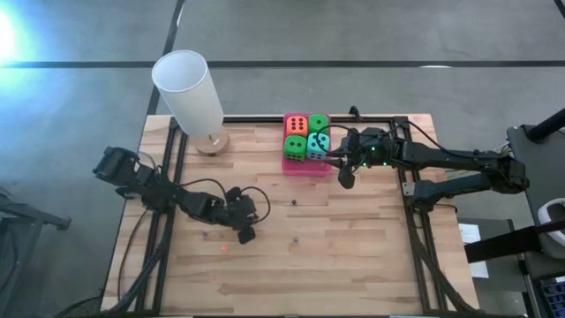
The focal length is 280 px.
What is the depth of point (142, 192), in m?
0.821
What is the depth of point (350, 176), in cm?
82.5
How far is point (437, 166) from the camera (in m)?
0.735
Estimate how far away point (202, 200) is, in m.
0.802
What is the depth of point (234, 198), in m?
0.953
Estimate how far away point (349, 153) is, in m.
0.782
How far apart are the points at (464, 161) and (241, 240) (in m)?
0.669
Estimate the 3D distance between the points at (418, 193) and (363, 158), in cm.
25.9
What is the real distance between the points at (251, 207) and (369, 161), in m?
0.383
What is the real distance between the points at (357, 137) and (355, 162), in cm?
9.3
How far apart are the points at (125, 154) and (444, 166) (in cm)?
80.8
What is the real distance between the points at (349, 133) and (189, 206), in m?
0.518
